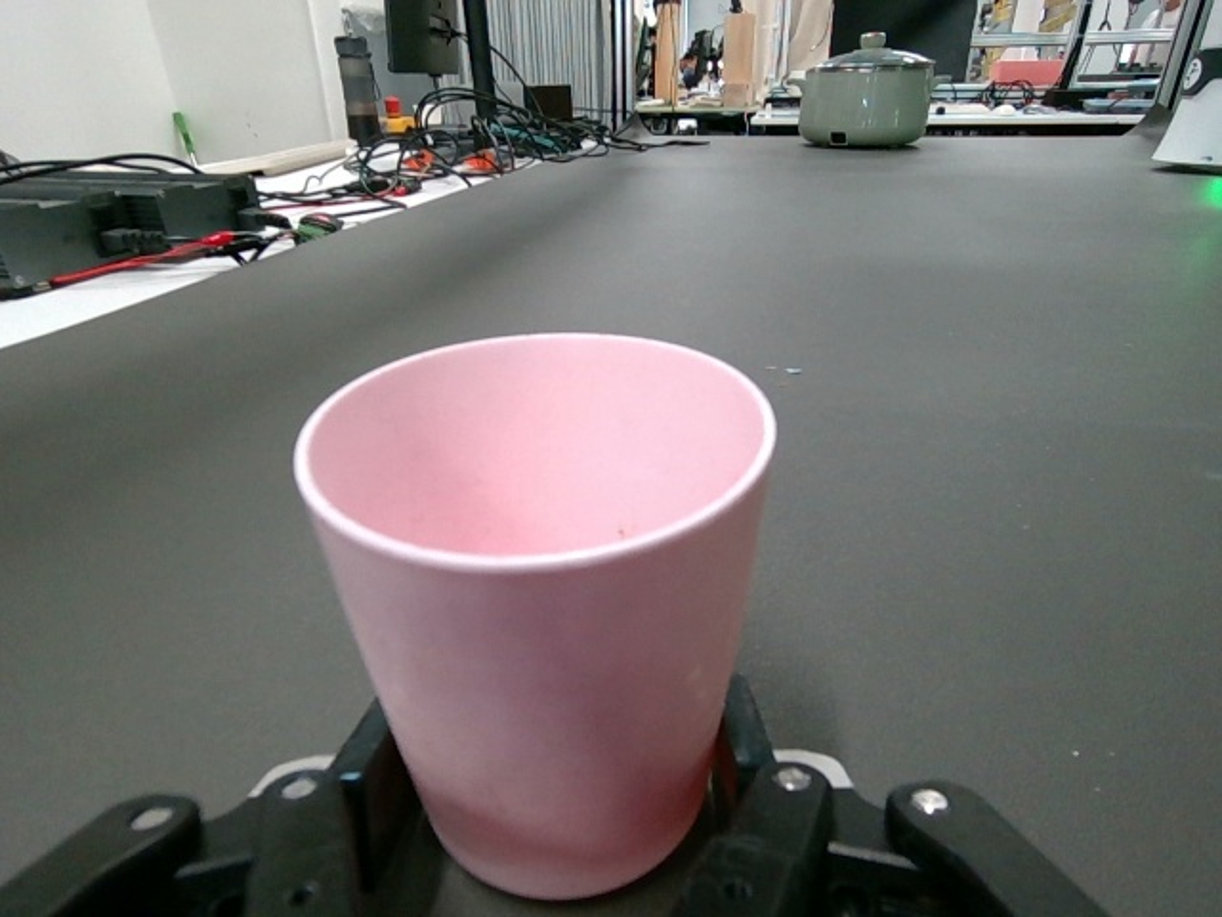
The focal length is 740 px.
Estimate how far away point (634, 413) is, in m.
0.144
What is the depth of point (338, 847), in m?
0.094
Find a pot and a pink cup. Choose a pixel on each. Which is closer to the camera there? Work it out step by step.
Pot: at (863, 96), depth ≈ 134.3 cm
Pink cup: at (537, 505), depth ≈ 15.0 cm
Depths: 15.0 < 134.3
Closer: pink cup
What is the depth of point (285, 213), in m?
0.865
